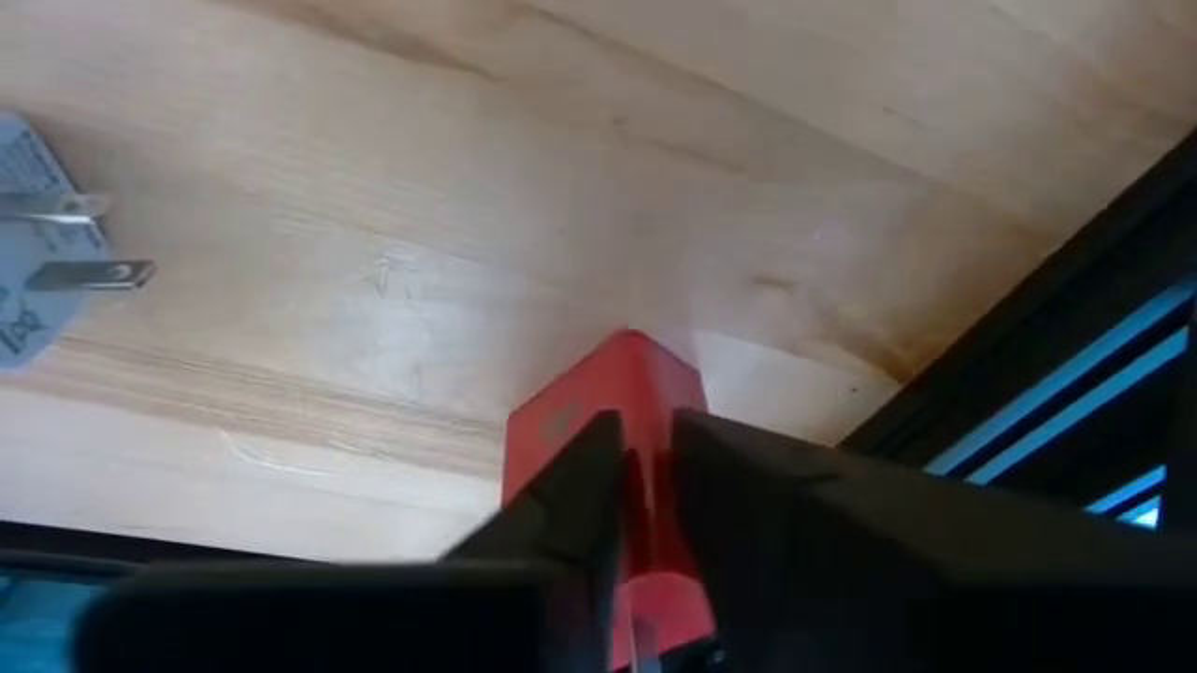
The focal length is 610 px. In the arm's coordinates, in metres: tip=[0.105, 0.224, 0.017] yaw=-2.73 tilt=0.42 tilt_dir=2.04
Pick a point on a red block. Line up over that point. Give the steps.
Red block: at (633, 380)
Going straight down, the gripper lands at: (654, 434)
Offset right in the picture: about -0.002 m
Offset up in the picture: about 0.000 m
Picture right, in the arm's axes = (cos(yaw), sin(yaw)) = (cos(-2.73), sin(-2.73)) = (-0.916, -0.400)
Picture up, in the arm's axes = (-sin(yaw), cos(yaw)) = (0.400, -0.916)
Move = offset right * picture right + offset up * picture up = -0.002 * (-0.916, -0.400) + 0.000 * (0.400, -0.916) = (0.002, 0.001) m
Target = tip + move = (0.105, 0.224) + (0.002, 0.001) = (0.107, 0.225) m
Length of the move = sqrt(0.002^2 + 0.001^2) = 0.002 m
Lined up before moving (within 0.02 m)? 0.002 < 0.02, so yes
